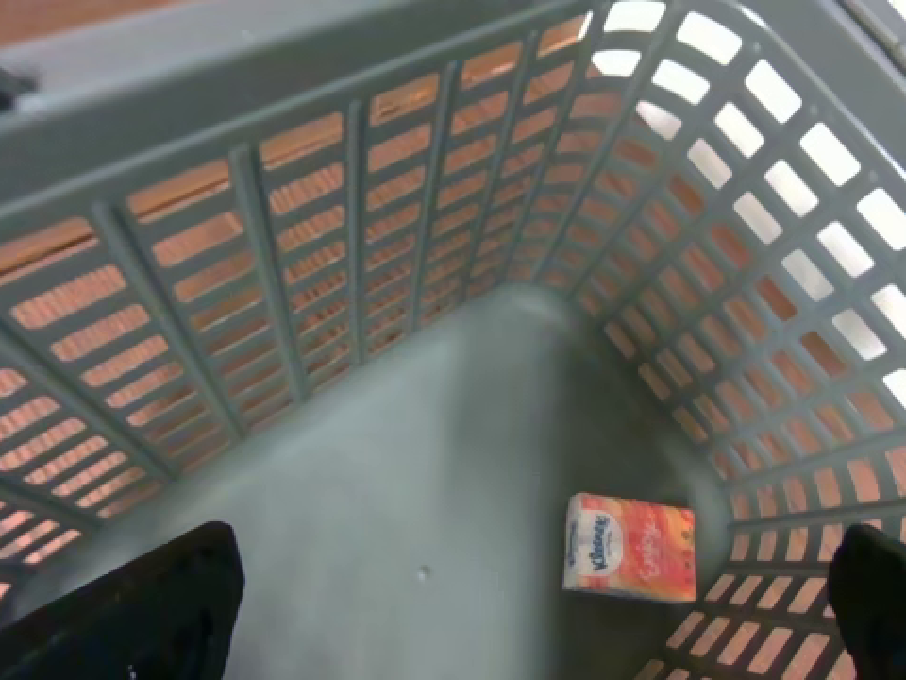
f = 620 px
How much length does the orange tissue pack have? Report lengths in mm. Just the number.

77

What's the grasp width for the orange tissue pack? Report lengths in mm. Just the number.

52

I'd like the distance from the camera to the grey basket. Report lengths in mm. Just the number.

259

